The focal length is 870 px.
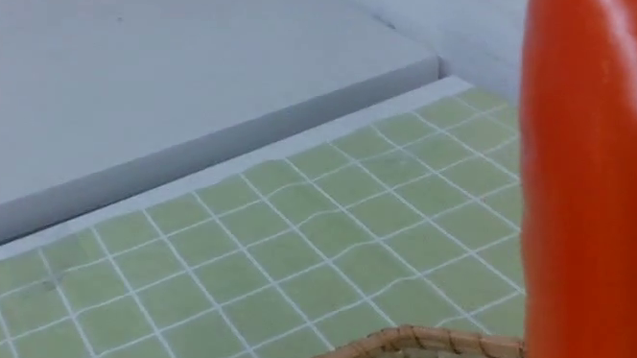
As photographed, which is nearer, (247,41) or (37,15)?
(247,41)

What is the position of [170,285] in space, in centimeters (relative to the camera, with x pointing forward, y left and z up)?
(56.0, 9.6, -6.9)

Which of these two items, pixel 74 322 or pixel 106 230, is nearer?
pixel 74 322

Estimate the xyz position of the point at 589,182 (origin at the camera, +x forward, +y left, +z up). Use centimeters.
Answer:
(9.0, -2.7, 0.0)

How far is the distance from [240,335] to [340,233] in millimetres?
117

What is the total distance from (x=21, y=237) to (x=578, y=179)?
2.126ft

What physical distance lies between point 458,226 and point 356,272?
8.0 centimetres

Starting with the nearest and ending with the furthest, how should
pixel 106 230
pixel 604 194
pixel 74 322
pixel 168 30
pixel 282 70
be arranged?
pixel 604 194 → pixel 74 322 → pixel 106 230 → pixel 282 70 → pixel 168 30

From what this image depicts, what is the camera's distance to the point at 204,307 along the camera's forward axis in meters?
0.534

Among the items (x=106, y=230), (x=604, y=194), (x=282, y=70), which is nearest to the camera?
(x=604, y=194)

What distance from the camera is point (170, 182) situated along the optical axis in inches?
28.68

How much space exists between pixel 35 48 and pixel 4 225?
12.70 inches

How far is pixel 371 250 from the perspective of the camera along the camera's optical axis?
567 mm

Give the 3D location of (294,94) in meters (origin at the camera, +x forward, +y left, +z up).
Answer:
(0.766, 0.021, 0.073)

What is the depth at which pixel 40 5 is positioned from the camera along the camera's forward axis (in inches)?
41.75

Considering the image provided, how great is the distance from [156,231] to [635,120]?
554 millimetres

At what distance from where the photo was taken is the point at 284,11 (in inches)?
37.47

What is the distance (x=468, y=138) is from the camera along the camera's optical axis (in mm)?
687

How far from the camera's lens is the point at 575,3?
93mm

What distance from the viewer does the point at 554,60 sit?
9.4 cm

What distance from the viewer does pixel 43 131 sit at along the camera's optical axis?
0.753 m

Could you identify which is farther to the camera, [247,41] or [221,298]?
[247,41]

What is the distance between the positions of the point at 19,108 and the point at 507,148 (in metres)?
0.438
